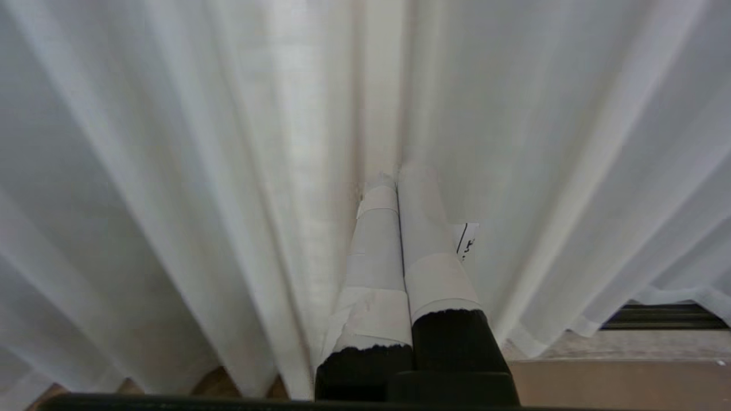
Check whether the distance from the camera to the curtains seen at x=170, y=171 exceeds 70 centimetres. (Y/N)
N
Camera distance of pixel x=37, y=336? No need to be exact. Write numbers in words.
seventy-one centimetres
